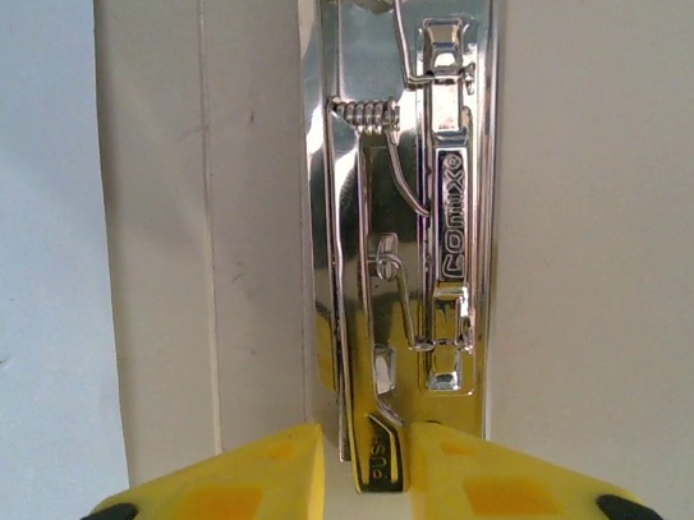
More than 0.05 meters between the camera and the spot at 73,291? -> yep
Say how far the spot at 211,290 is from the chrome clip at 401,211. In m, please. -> 0.041 meters
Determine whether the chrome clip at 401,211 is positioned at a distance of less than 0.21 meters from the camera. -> yep
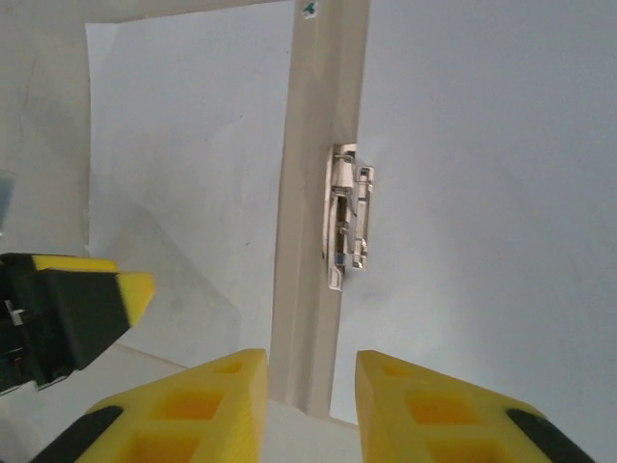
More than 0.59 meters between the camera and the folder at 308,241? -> nope
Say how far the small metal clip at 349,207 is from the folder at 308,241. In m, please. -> 0.040 meters
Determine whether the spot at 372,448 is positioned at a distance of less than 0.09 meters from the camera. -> yep
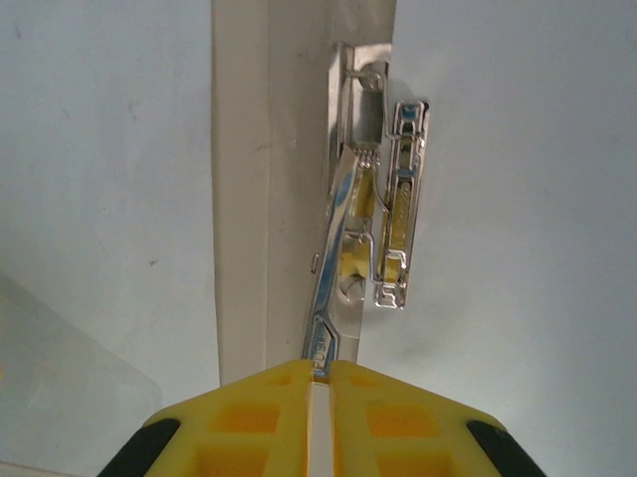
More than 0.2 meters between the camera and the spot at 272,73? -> nope
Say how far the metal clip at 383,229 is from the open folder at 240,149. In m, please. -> 0.056 meters
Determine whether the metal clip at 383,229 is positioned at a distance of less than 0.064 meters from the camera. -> nope
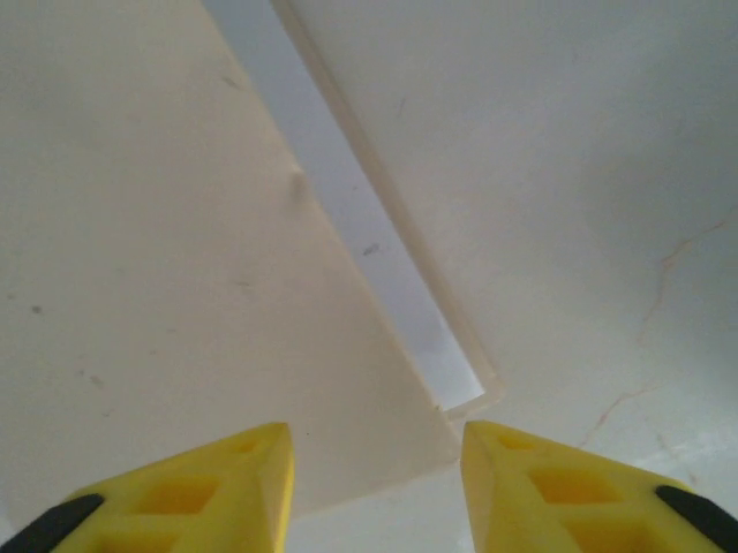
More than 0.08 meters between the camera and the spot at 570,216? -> yep
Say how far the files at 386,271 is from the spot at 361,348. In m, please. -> 0.033 meters
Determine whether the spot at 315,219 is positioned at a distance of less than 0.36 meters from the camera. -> yep
